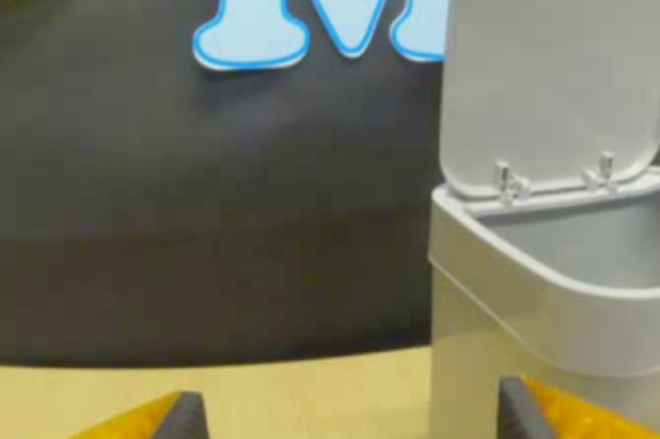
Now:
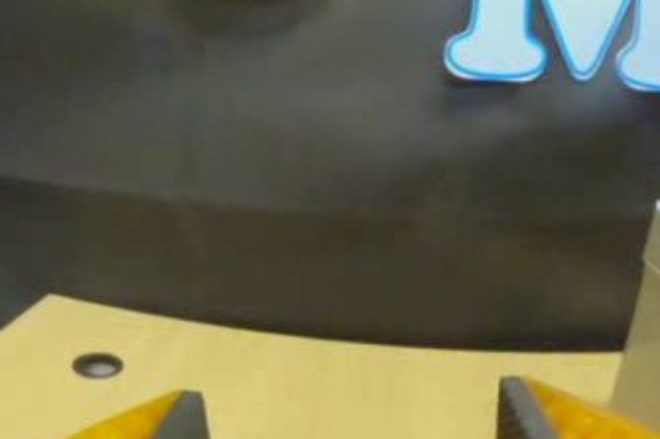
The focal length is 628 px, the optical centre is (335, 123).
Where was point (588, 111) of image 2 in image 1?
[363, 90]
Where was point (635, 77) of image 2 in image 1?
[412, 48]
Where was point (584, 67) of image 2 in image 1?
[353, 43]
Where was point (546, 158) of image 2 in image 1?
[323, 147]
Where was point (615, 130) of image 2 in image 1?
[395, 108]
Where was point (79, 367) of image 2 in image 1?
out of view
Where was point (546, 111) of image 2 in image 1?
[317, 95]
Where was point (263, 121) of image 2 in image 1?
[9, 141]
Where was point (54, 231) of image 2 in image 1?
out of view
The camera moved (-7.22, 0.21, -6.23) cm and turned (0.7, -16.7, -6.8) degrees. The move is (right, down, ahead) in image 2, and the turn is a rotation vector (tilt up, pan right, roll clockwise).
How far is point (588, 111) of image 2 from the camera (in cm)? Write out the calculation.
Same point in image 1: (363, 90)
Lens distortion: too large to triangulate
Estimated depth: about 71.4 cm
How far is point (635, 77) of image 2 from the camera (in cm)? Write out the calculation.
Same point in image 1: (412, 48)
Lens distortion: too large to triangulate
Estimated depth: about 70.2 cm
